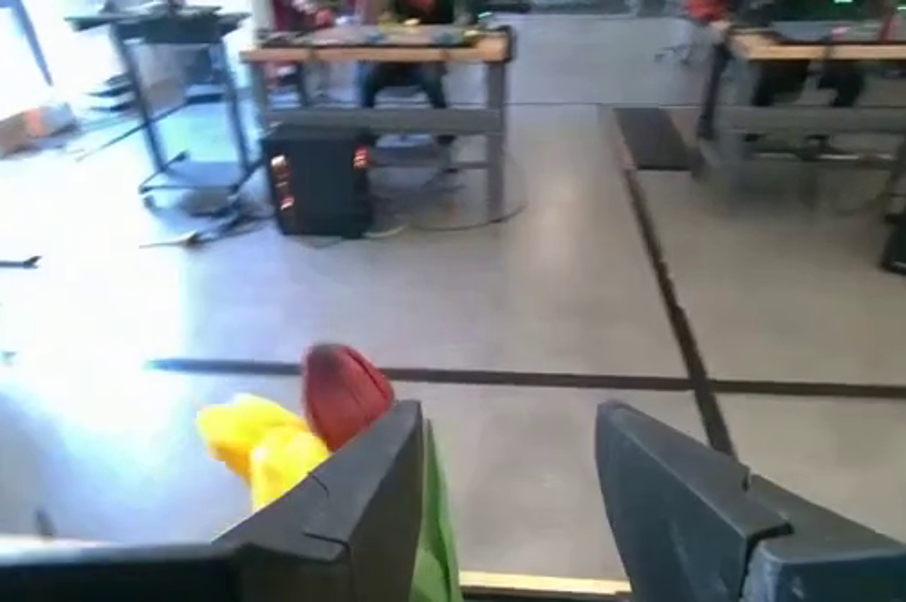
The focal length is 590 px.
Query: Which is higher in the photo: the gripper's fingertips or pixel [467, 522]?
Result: The gripper's fingertips.
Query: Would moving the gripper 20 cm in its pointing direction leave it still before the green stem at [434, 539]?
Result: No.
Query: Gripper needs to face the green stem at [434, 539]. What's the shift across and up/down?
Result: Left 2.6 cm, down 11.7 cm.
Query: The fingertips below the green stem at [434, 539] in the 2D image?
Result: No.
